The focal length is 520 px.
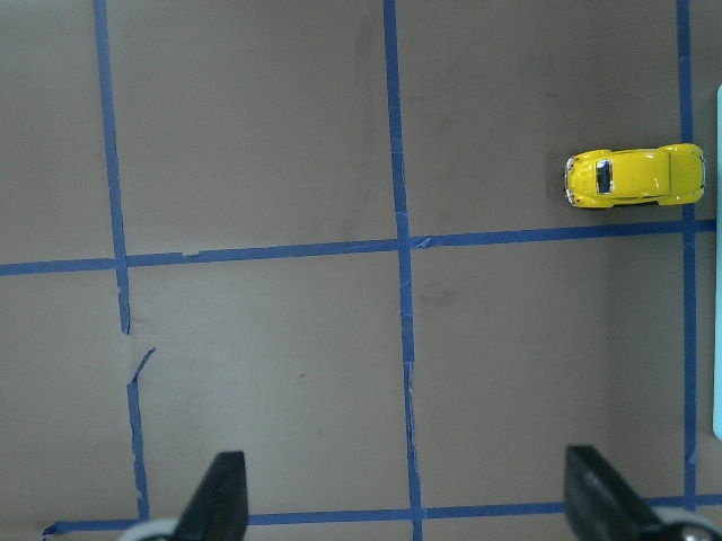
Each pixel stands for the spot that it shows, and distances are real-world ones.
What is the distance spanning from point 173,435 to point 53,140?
28.0cm

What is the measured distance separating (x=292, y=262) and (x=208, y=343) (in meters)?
0.10

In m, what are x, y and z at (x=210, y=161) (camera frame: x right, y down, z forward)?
(-0.130, -0.093, 0.448)

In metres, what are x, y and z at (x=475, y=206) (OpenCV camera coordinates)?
(0.094, -0.054, 0.442)

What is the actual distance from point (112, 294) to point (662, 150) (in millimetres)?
466

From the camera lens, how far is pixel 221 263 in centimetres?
45.6

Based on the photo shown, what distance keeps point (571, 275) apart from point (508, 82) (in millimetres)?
169

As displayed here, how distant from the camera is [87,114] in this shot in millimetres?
448

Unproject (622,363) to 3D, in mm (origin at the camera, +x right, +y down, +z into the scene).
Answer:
(222, 80, 449)

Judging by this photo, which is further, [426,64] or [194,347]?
[194,347]

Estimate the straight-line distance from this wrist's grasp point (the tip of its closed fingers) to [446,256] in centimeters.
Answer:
30.1

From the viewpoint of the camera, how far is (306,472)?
470 millimetres

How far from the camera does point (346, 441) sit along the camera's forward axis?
466 mm

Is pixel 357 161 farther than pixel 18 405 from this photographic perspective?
No

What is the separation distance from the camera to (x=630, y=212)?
0.44 m

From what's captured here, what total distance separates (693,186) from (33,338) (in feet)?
1.85

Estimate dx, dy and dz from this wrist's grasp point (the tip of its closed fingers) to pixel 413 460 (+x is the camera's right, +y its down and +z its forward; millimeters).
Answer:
(33, 111, 306)

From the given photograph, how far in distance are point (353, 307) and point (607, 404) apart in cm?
23.5

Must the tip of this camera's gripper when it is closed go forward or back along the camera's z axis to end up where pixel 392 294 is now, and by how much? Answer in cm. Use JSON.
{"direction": "forward", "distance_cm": 29.2}

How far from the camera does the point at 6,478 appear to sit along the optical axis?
483mm

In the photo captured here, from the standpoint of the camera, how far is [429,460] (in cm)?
46.4

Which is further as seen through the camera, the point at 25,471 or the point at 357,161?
the point at 25,471

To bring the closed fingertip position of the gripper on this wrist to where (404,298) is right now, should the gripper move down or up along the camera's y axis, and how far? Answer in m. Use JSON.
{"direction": "up", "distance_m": 0.034}

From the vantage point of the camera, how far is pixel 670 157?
392 mm

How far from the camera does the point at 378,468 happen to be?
1.533ft
